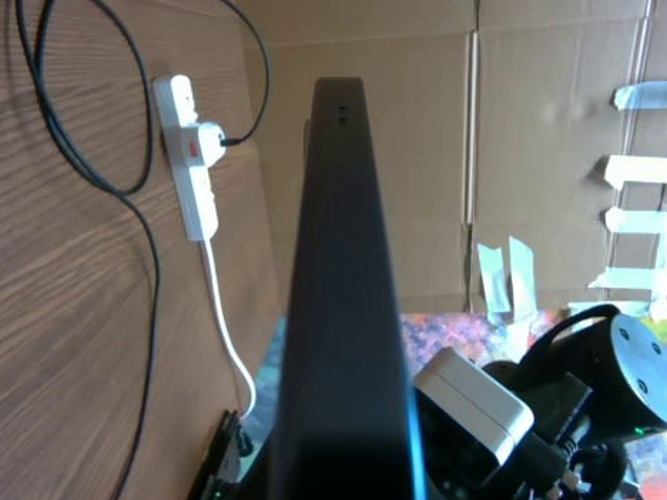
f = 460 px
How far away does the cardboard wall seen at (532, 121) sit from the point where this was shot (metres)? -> 0.900
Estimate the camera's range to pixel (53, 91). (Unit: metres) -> 0.382
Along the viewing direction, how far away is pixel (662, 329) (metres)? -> 1.060
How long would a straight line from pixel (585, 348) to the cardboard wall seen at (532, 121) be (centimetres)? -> 78.6
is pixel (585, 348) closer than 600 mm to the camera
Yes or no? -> Yes.
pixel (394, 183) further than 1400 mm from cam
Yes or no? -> No.
